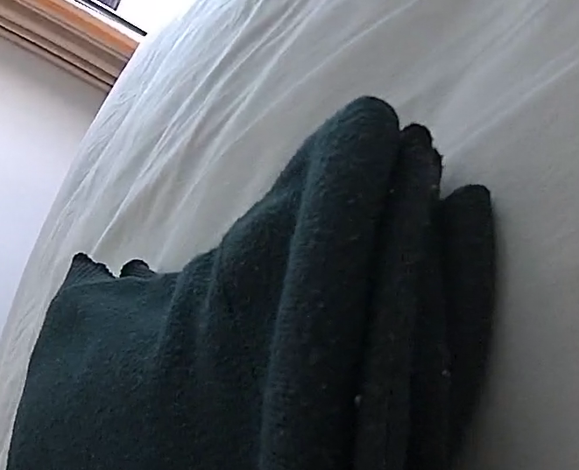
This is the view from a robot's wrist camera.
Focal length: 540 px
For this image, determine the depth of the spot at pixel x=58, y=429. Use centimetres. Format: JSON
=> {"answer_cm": 20.2}
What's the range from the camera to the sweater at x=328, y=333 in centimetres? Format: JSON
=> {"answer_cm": 10.2}
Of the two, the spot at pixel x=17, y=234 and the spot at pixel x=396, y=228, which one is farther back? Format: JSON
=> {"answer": "spot at pixel x=17, y=234"}
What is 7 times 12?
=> 84
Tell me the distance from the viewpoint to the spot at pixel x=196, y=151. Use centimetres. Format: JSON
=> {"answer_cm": 39.1}
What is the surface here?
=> A pale, wrinkled sheet
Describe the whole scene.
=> A dark, folded piece of soft fabric with some specks of lint fills the lower part of the view. Behind it is a pale cloth with soft creases, possibly a bed sheet. A bit of brown shows in the top left corner.
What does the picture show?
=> A folded dark green or blackish piece of fabric lies on a pale, slightly wrinkled cloth surface.
